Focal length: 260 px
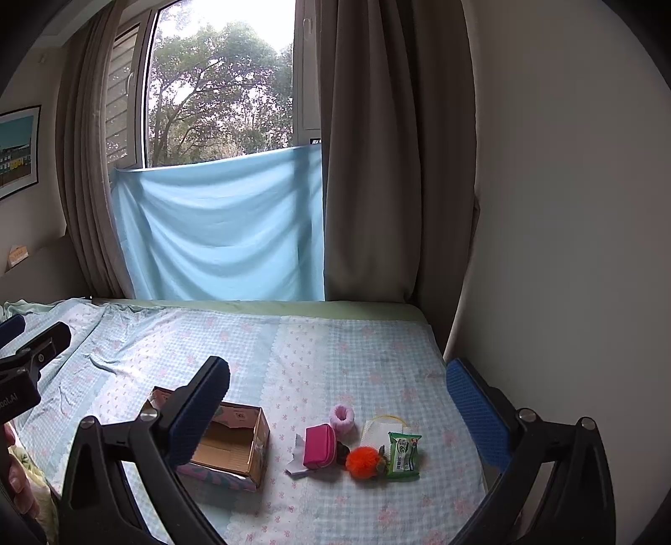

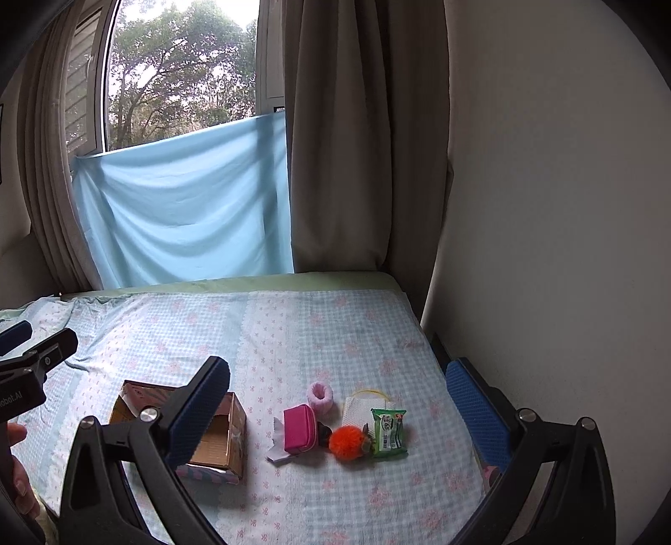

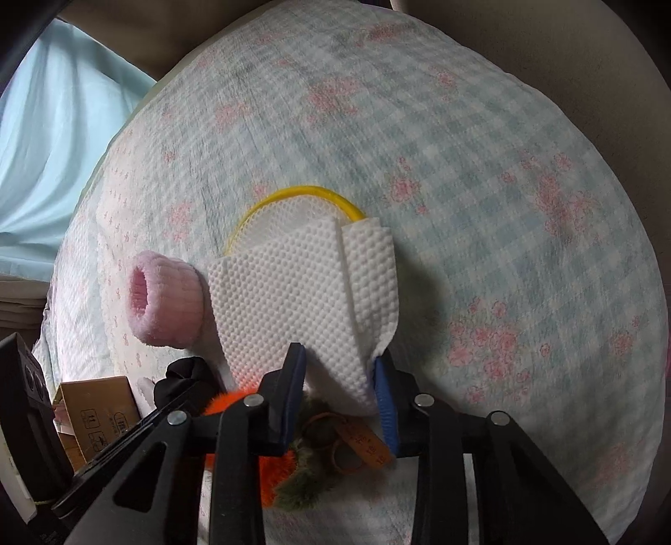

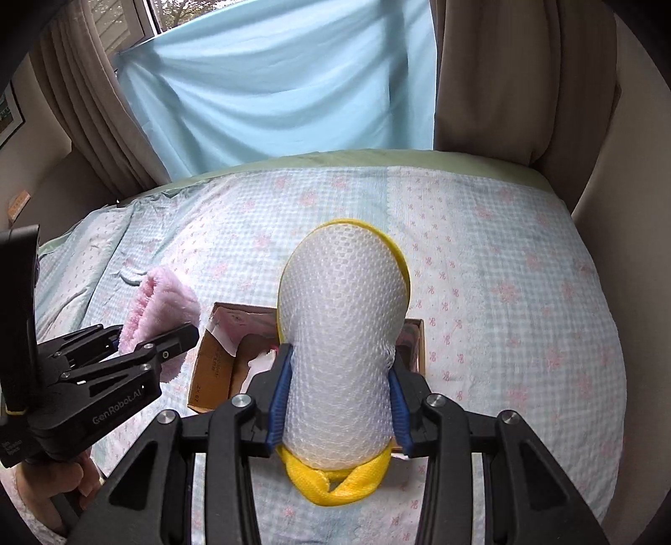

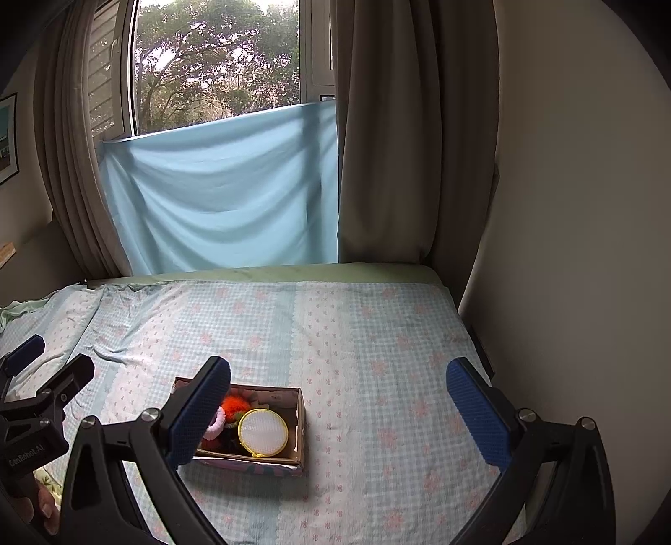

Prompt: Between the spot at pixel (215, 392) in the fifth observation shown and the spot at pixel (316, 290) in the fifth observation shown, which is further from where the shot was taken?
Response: the spot at pixel (316, 290) in the fifth observation shown

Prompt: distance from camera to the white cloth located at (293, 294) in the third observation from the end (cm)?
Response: 12.0 cm

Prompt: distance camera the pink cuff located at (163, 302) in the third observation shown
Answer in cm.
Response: 13.8 cm

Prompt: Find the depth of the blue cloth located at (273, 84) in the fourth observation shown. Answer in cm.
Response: 68.7 cm

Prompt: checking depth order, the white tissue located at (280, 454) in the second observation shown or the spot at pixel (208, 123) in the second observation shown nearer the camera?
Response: the white tissue located at (280, 454) in the second observation shown

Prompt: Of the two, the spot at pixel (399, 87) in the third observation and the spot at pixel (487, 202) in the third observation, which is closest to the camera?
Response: the spot at pixel (487, 202) in the third observation

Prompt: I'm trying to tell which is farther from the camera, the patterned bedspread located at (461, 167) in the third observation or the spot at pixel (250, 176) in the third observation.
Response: the spot at pixel (250, 176) in the third observation

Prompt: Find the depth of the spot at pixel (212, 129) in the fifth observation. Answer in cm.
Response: 83.8 cm

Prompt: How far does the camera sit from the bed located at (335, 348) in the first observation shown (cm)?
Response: 80.4 cm

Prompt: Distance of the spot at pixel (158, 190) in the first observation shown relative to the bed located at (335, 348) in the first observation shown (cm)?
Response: 117.2 cm

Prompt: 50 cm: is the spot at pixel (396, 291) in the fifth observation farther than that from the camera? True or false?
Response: true

